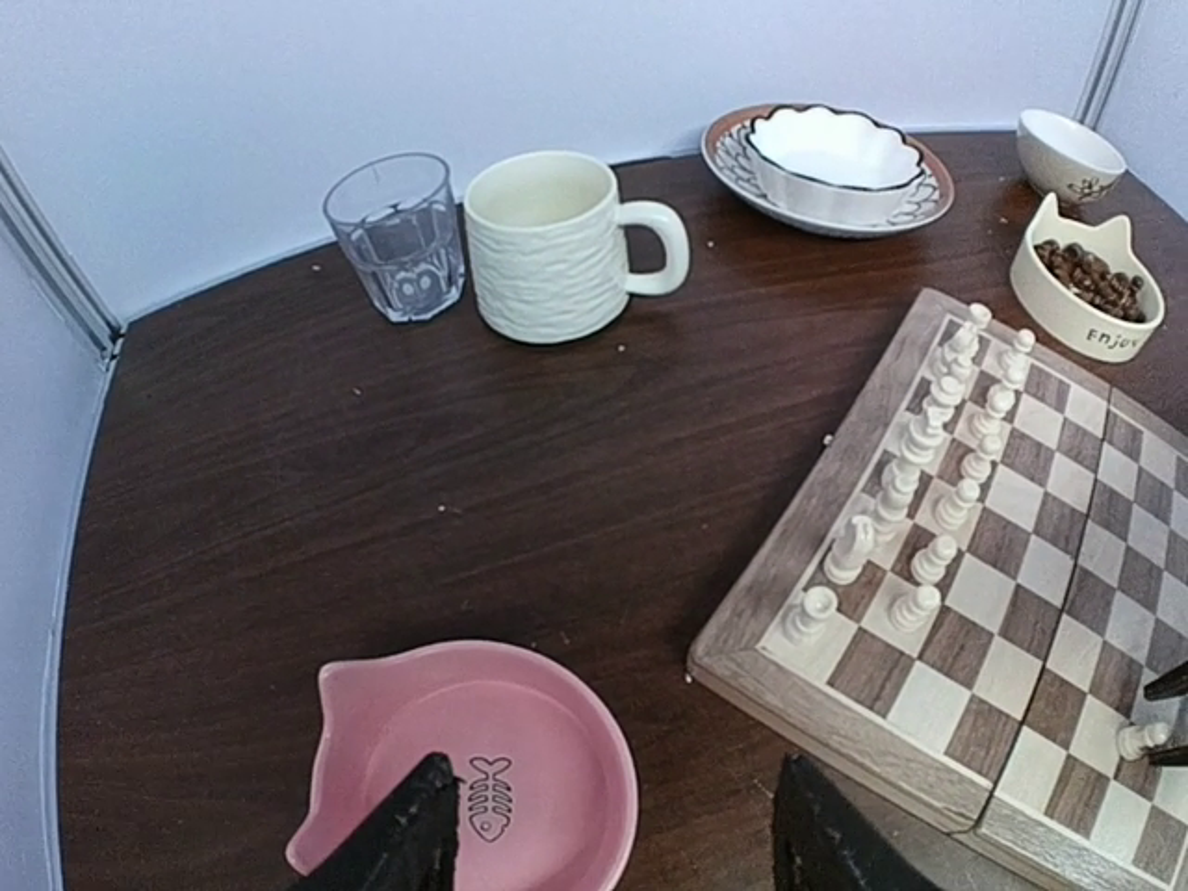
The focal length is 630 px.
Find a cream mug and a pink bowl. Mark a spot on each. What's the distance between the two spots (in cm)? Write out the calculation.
Cream mug: at (559, 260), depth ≈ 32.9 cm
Pink bowl: at (533, 743), depth ≈ 24.2 cm
Gap across the image ≈ 22.8 cm
Depth gap = 32.9 − 24.2 = 8.7 cm
Straight-line distance = √(gap across the image² + depth gap²) = √(22.8² + 8.7²) = 24.4 cm
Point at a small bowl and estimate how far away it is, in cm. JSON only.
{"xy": [1099, 335], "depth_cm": 34.0}
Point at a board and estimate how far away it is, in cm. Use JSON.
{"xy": [938, 715], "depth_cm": 22.1}
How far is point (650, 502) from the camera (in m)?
0.315
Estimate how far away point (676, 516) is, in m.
0.310
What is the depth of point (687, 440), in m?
0.335
